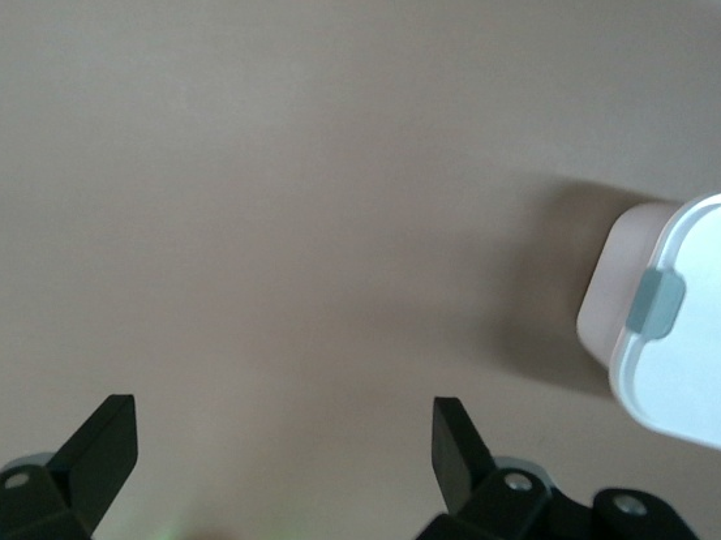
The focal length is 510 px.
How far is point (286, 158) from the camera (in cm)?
61.2
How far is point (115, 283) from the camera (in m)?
0.642
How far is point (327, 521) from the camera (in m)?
0.687
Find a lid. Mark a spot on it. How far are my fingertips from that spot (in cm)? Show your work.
Where the fingertips would meet: at (284, 424), depth ≈ 16.4 cm
Lid: at (669, 365), depth ≈ 47.5 cm
Ahead = object depth - fingertip depth = 47.5 - 16.4 = 31.1 cm
Right of the fingertips ≈ 34.6 cm
Down from the fingertips ≈ 6.3 cm
Total distance = sqrt(ahead^2 + right^2 + down^2) = sqrt(31.1^2 + 34.6^2 + 6.3^2) = 46.9 cm
